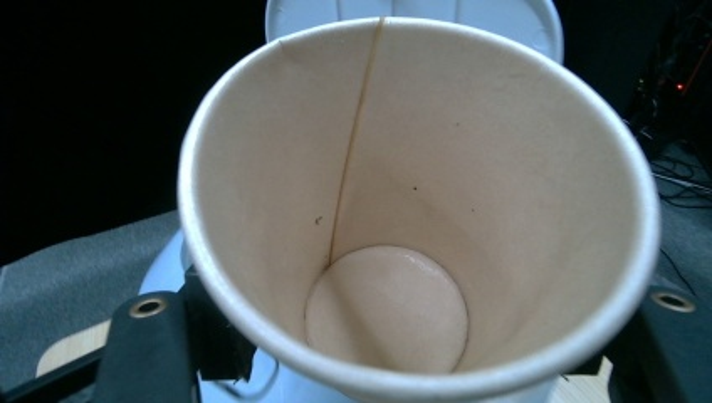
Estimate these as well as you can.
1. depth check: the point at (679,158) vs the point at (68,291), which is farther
the point at (679,158)
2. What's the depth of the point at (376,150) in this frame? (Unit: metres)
0.13 m
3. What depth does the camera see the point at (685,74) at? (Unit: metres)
1.49 m
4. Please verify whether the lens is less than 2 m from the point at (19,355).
yes
